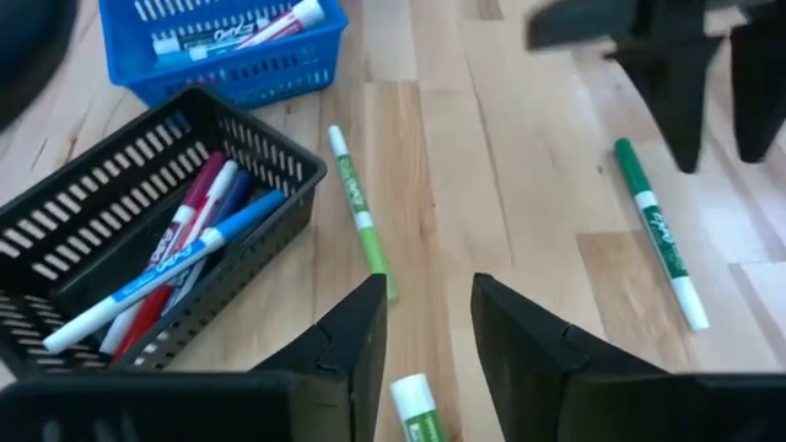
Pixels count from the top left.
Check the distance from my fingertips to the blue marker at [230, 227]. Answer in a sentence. Measured at the fingertips, my distance to the blue marker at [230, 227] is 0.157 m.
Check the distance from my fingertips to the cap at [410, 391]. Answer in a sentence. Measured at the fingertips, my distance to the cap at [410, 391] is 0.101 m.
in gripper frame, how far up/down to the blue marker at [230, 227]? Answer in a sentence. The TCP, moving up or down in the gripper frame to center on the blue marker at [230, 227], needs to go 0.023 m down.
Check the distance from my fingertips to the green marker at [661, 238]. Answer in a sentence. Measured at the fingertips, my distance to the green marker at [661, 238] is 0.204 m.
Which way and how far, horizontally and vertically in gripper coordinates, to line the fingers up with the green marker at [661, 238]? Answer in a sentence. To center the green marker at [661, 238] on the tool axis, the gripper moves 0.153 m to the right and 0.036 m down.
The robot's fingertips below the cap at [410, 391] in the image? No.
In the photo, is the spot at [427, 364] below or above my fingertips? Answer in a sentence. In the photo, the spot at [427, 364] is below the fingertips.
